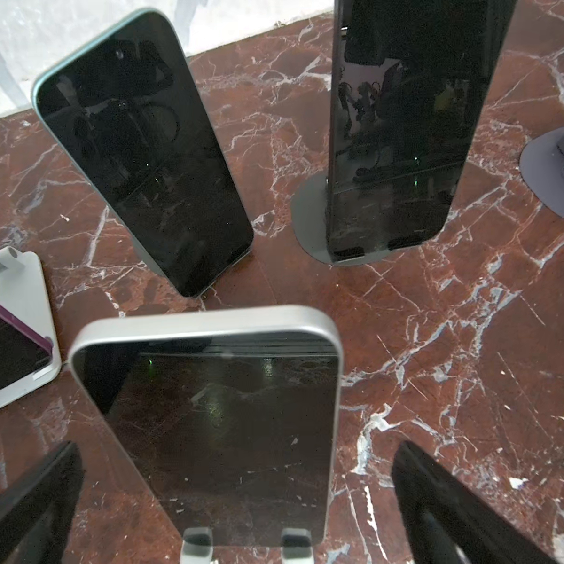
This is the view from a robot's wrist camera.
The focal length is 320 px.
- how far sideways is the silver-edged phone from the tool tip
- left by 0.7 cm
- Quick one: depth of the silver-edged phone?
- 9.7 cm
